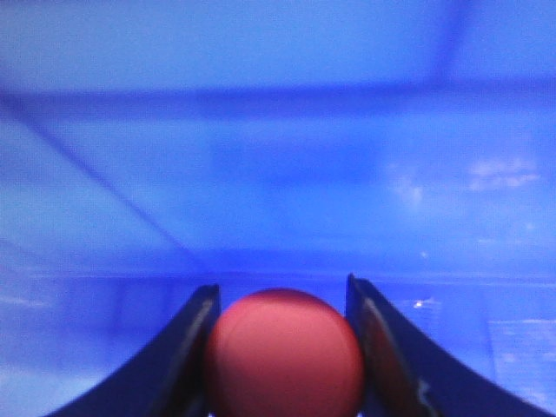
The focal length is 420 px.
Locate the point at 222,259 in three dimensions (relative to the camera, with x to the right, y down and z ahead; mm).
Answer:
(-22, 22, 157)

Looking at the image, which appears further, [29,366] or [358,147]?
[29,366]

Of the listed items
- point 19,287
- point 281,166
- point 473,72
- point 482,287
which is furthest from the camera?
point 19,287

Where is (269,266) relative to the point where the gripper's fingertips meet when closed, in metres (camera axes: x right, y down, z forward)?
(-0.005, -0.006, 0.044)

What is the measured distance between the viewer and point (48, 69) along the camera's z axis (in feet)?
0.214

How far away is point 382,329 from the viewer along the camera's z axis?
0.285 ft

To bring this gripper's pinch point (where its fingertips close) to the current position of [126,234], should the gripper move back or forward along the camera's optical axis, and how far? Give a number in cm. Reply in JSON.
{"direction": "forward", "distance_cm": 2.0}

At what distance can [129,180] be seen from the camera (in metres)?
0.100

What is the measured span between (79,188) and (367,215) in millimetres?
73

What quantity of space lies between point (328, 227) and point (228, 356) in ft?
0.153

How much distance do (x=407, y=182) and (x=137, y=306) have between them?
131 mm

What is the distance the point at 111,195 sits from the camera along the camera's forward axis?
0.109 metres

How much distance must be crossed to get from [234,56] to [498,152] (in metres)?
0.051

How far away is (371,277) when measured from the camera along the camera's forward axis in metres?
0.165

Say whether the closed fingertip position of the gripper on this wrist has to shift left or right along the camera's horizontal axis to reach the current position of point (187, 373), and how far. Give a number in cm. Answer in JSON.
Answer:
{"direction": "left", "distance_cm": 1.8}

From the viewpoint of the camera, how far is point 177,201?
0.359 feet

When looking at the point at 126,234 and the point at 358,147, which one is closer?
the point at 358,147

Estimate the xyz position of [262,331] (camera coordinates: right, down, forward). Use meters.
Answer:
(-0.004, 0.028, 0.090)

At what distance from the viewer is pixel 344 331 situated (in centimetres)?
9.2

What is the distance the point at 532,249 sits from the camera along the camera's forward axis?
0.417ft

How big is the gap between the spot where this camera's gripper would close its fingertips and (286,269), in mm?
47

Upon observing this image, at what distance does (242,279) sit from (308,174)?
0.302 feet

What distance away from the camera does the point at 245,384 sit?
0.085 metres

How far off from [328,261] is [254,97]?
0.093m

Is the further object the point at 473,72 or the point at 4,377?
the point at 4,377

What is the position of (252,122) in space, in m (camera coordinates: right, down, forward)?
(-0.005, -0.013, 0.075)

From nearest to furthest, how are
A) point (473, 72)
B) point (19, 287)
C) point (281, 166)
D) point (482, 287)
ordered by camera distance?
point (473, 72) → point (281, 166) → point (482, 287) → point (19, 287)
